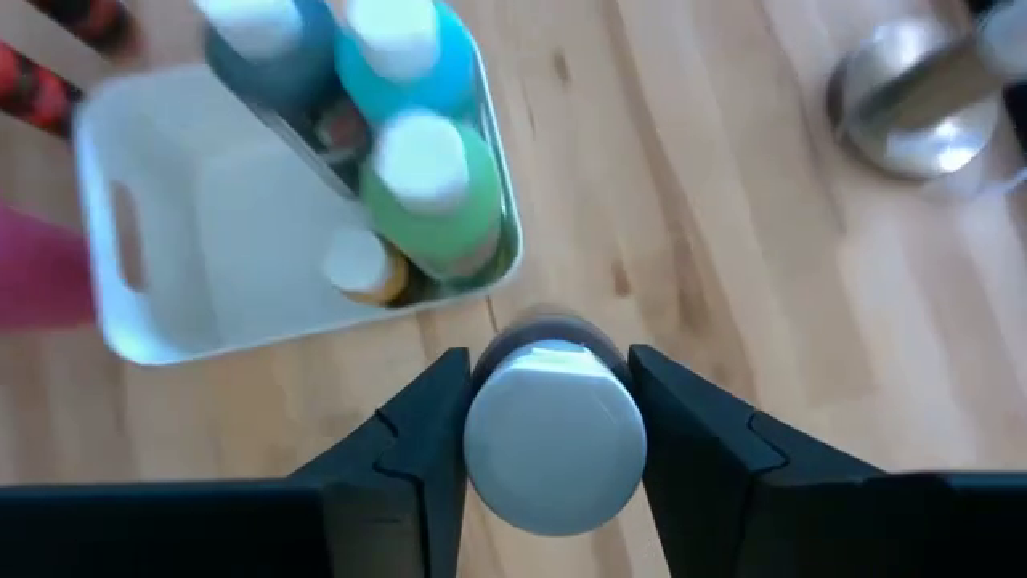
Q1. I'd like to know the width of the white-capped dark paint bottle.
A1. ~0.028 m.

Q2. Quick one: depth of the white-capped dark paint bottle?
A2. ~0.080 m.

